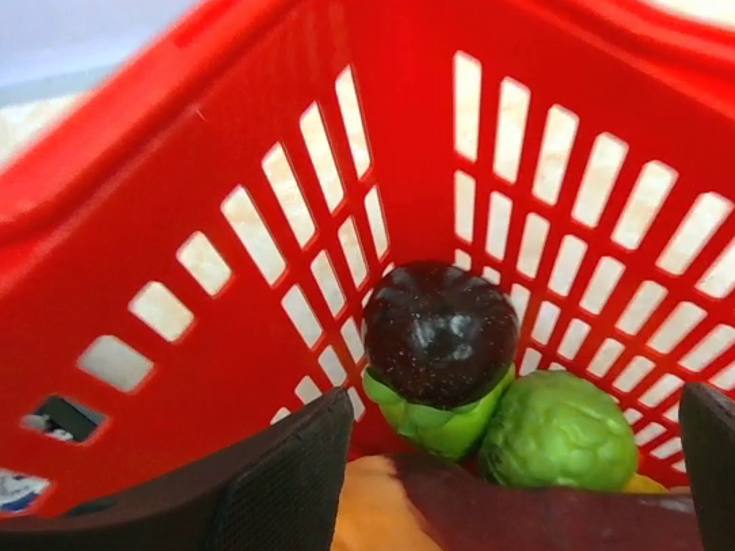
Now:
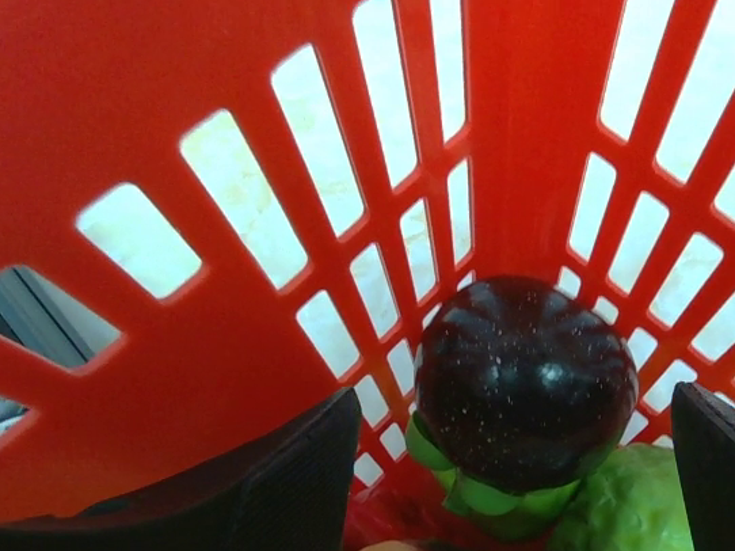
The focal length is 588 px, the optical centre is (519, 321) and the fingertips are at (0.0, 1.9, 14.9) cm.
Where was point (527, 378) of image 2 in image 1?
[439, 324]
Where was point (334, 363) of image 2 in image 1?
[307, 336]
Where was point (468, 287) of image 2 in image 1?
[390, 272]
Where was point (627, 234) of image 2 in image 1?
[490, 220]
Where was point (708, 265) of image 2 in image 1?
[543, 234]
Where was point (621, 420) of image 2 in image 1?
[509, 345]
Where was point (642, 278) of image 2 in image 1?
[507, 248]
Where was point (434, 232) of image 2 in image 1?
[361, 238]
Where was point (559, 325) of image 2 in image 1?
[457, 287]
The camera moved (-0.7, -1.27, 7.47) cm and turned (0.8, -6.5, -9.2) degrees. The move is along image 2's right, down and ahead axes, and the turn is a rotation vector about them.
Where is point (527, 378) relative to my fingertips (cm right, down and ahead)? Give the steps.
Match in image 1: (439, 324)
Lens distortion: small
Without the rotation = (439, 324) rotated by (-0.8, 6.5, 9.2) degrees = (506, 325)
Shift in y = 325 - 378 = -53 px
Pixels from centre = 325 - 321 = 4 px
Depth = (focal length * move down - pixels from centre * move ahead) / shift = (588 * (-1.27) - 4 * 7.47) / (-53) = (-746.76 - 29.88) / (-53) = -776.64 / (-53) = 14.7 cm
Right of the camera = (x - centre x) * depth / focal length = (527 - 519) * 14.7 / 588 = 0.2 cm
Down from the camera = (y - centre y) * depth / focal length = (378 - 321) * 14.7 / 588 = 1.4 cm
Offset = (right, down, depth) - fingertips = (0.2, 1.4, 14.7) - (0.0, 1.9, 14.9) = (0.2, -0.5, -0.2) cm
Would closing now pinch that exact spot? yes
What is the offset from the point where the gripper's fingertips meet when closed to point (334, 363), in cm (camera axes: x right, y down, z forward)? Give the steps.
Match in image 1: (307, 336)
Lens distortion: small
Without the rotation = (307, 336) rotated by (-0.8, 6.5, 9.2) degrees = (379, 316)
Shift in y = 316 - 363 = -47 px
Pixels from centre = 316 - 321 = -5 px
Depth = (focal length * move down - pixels from centre * move ahead) / shift = (588 * (-1.27) - (-5) * 7.47) / (-47) = (-746.76 - (-37.35)) / (-47) = -709.41 / (-47) = 15.1 cm
Right of the camera = (x - centre x) * depth / focal length = (334 - 519) * 15.1 / 588 = -4.8 cm
Down from the camera = (y - centre y) * depth / focal length = (363 - 321) * 15.1 / 588 = 1.1 cm
Offset = (right, down, depth) - fingertips = (-4.8, 1.1, 15.1) - (0.0, 1.9, 14.9) = (-4.8, -0.8, 0.2) cm
Would closing now pinch that exact spot? maybe
